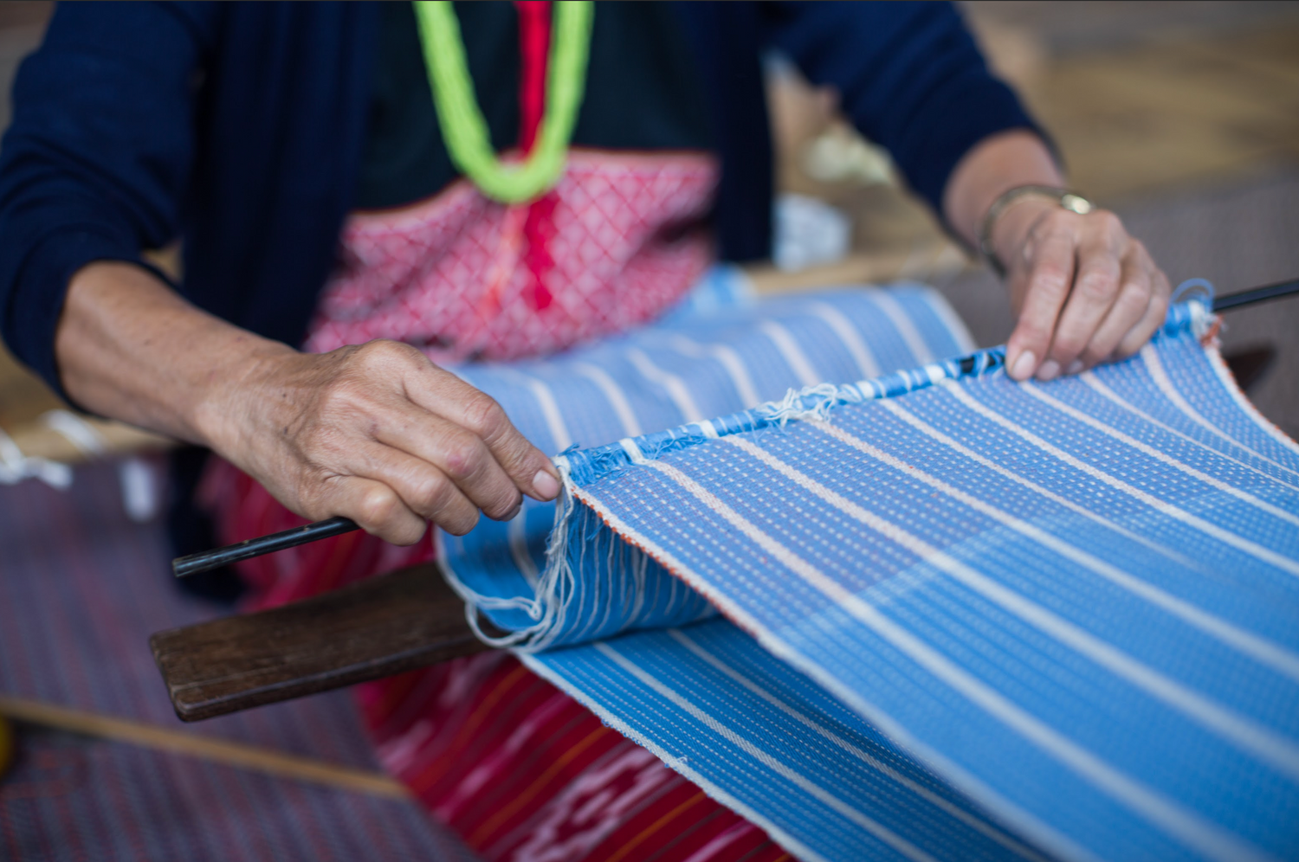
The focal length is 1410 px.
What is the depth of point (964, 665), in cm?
53.6
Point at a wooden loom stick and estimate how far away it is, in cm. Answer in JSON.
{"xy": [313, 644], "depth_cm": 66.1}
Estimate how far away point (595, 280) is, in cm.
96.5
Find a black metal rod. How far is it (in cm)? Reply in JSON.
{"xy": [260, 545], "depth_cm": 58.0}
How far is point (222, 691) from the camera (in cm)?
62.2
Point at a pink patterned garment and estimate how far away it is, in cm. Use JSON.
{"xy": [522, 260], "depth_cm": 94.4}
